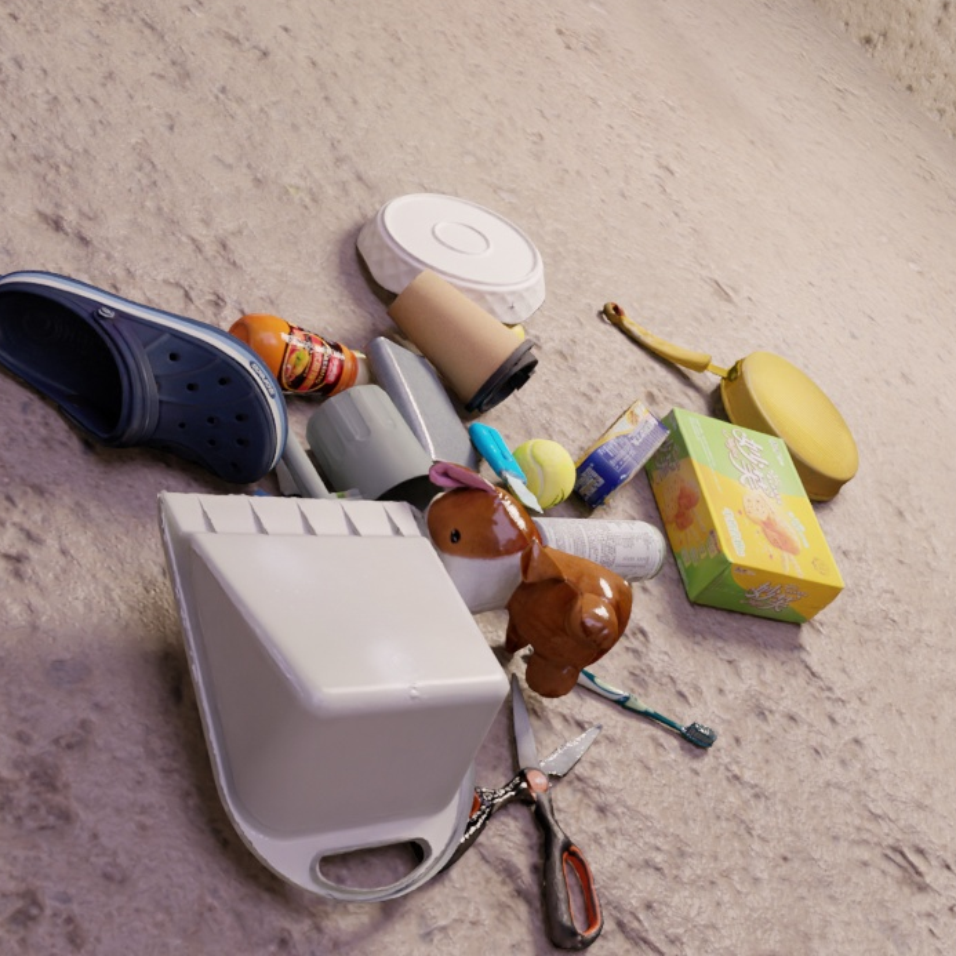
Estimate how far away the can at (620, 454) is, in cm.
126.0
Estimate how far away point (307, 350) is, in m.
1.085
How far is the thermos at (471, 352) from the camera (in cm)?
122.2
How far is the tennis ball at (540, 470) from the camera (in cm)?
117.9
